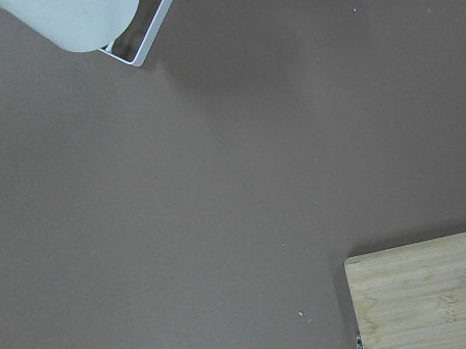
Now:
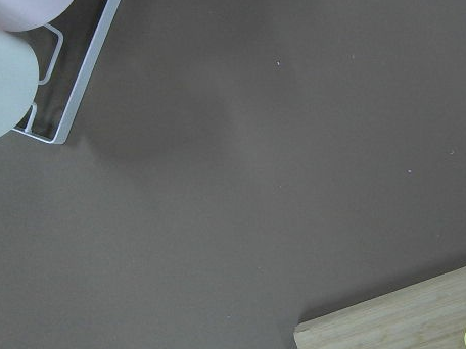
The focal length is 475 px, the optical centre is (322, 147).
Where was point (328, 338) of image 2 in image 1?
[377, 272]
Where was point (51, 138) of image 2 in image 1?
[130, 60]
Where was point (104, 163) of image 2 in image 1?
[178, 89]
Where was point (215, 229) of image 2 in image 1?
[278, 162]
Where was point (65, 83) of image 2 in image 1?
[147, 8]
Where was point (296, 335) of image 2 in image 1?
[347, 266]
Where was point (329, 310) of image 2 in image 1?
[378, 248]
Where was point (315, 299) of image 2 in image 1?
[366, 237]
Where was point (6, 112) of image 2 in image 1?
[109, 25]
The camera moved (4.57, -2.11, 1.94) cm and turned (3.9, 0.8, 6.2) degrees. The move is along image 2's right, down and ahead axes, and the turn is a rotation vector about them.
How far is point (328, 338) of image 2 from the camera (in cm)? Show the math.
Same point in image 1: (377, 272)
Lens distortion: small
Corrected for the turn = (377, 272) rotated by (-3.9, -0.8, -6.2) degrees = (387, 300)
Shift in x = 387 - 328 = 59 px
Pixels from centre = 387 - 322 = 65 px
Depth = (focal length × move right - pixels from centre × move ahead) / shift = (475 × 4.57 - 65 × 1.94) / 59 = (2170.75 - 126.1) / 59 = 2044.65 / 59 = 34.7 cm
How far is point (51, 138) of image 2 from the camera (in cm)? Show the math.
Same point in image 1: (130, 60)
Lens distortion: small
Corrected for the turn = (130, 60) rotated by (-3.9, -0.8, -6.2) degrees = (117, 114)
Shift in x = 117 - 51 = 66 px
Pixels from centre = 117 - 322 = -205 px
Depth = (focal length × move right - pixels from centre × move ahead) / shift = (475 × 4.57 - (-205) × 1.94) / 66 = (2170.75 - (-397.7)) / 66 = 2568.45 / 66 = 38.9 cm
